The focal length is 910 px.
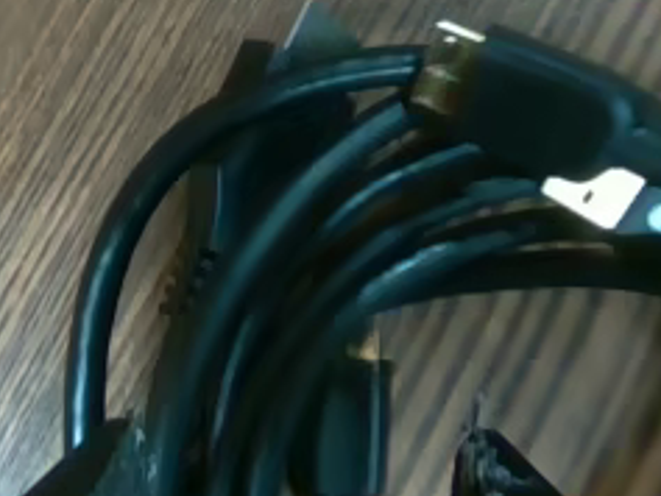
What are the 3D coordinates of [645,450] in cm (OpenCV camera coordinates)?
(5.3, 3.4, 15.8)

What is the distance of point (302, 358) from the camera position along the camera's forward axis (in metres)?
0.129

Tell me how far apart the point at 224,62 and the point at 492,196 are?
0.160 feet

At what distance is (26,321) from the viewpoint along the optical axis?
0.474 feet

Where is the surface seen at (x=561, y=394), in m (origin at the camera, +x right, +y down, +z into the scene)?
(0.039, 0.024, 0.156)

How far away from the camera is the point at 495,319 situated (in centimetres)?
15.3

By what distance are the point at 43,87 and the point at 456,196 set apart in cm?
6.8

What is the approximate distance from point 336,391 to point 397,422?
23 mm

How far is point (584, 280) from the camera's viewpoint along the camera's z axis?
13.3cm

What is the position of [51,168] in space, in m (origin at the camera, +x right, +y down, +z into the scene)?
(-0.045, -0.013, 0.144)

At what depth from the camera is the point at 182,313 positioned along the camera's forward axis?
13.1 centimetres

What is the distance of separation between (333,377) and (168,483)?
0.027m

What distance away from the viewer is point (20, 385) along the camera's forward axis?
5.71 inches

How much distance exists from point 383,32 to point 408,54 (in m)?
0.029

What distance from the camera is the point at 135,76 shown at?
0.144 meters

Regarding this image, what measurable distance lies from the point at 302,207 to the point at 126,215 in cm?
2.9

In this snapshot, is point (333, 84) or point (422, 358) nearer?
point (333, 84)

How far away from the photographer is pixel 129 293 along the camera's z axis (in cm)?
14.6

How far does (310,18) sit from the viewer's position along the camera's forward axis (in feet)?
0.482
